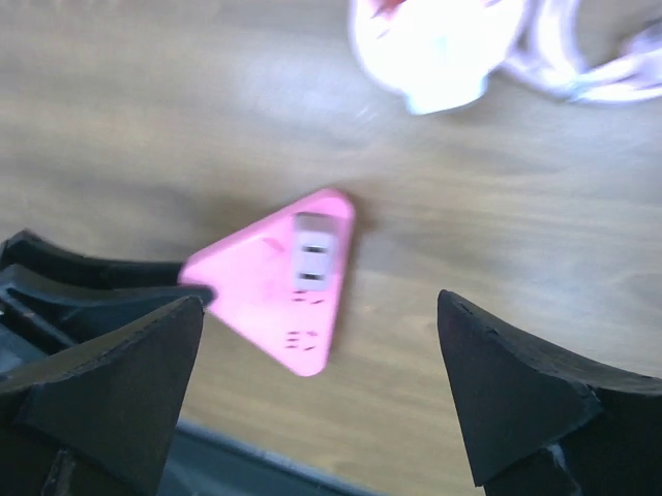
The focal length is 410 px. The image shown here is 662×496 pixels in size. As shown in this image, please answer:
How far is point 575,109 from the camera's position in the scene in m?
0.259

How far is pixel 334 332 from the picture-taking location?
0.350m

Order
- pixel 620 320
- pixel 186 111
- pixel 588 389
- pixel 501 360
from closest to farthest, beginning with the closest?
1. pixel 588 389
2. pixel 501 360
3. pixel 620 320
4. pixel 186 111

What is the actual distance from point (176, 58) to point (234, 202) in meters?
0.122

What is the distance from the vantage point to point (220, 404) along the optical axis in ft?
1.337

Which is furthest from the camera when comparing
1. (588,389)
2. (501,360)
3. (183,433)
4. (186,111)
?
(183,433)

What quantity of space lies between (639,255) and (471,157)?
0.426 ft

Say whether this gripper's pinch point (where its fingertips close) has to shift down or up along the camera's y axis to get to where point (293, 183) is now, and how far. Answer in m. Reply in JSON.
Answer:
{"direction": "up", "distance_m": 0.073}

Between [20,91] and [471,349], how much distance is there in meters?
0.454

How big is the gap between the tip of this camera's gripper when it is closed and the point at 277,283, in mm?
157

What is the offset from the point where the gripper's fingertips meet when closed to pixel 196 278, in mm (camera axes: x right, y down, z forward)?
(-94, 1, 148)

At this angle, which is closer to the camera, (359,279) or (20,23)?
(359,279)

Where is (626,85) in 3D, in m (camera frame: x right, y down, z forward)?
(0.170, -0.096, 0.233)

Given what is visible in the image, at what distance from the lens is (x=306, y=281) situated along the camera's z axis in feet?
0.979

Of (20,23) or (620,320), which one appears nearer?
(620,320)

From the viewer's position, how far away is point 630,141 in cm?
25.6

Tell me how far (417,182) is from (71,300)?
9.33 inches

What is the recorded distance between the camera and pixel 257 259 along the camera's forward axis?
0.293 meters

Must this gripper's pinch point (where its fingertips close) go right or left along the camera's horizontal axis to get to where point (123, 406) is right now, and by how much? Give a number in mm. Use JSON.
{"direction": "left", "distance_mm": 44}

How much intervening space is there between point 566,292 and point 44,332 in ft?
1.121

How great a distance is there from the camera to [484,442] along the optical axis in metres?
0.103

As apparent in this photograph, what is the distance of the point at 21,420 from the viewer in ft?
0.214

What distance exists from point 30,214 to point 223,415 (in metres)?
0.284

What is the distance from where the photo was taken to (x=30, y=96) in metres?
0.372

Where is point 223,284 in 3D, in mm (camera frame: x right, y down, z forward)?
(-80, 25, 299)

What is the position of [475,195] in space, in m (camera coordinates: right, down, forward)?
(0.101, -0.039, 0.290)

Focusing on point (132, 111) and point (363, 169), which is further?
point (132, 111)
